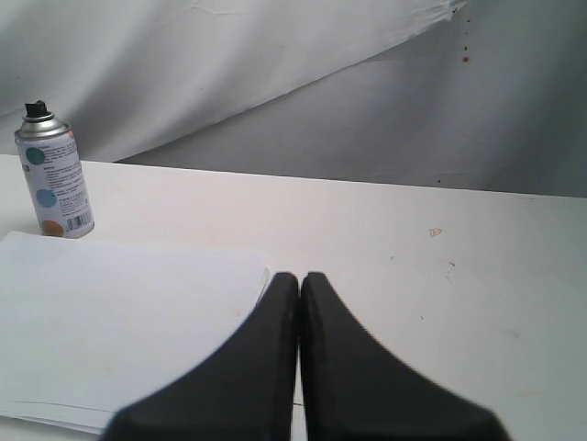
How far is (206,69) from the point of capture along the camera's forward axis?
971 mm

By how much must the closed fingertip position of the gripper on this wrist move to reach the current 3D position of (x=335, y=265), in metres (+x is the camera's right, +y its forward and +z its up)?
(0.045, 0.372, -0.035)

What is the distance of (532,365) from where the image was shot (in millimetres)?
365

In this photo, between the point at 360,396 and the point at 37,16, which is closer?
the point at 360,396

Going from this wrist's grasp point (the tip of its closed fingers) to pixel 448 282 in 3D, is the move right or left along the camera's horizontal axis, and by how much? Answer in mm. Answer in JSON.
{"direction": "right", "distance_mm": 157}

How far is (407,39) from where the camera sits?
0.87 m

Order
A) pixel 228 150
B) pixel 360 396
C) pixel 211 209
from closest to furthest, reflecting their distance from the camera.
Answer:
pixel 360 396 < pixel 211 209 < pixel 228 150

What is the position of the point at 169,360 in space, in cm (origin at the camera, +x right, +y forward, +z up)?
(-10.1, 37.1, -12.9)

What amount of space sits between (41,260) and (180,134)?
23.58 inches

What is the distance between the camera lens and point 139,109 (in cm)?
104.1

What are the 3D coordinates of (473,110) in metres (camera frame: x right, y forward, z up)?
(0.357, 0.897, 0.180)

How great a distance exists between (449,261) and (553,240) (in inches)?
5.49

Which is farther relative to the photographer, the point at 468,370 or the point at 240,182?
the point at 240,182

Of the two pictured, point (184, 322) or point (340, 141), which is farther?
point (340, 141)

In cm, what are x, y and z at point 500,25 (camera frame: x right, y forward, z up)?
(37.5, 82.4, 31.9)

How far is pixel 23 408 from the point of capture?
0.33 m

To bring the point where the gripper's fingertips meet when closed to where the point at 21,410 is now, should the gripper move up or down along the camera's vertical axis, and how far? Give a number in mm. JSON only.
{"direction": "down", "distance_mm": 116}

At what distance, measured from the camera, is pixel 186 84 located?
992 millimetres

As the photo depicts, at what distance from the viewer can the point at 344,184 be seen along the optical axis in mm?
686

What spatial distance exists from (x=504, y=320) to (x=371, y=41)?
634 millimetres

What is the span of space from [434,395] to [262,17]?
93.9 centimetres

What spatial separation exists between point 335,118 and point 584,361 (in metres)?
0.69

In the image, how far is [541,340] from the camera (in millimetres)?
389

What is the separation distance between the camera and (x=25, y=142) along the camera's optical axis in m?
0.48

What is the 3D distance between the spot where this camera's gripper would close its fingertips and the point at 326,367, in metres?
0.05

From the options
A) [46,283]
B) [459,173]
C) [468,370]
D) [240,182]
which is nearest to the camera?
[468,370]

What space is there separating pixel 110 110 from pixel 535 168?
3.049 feet
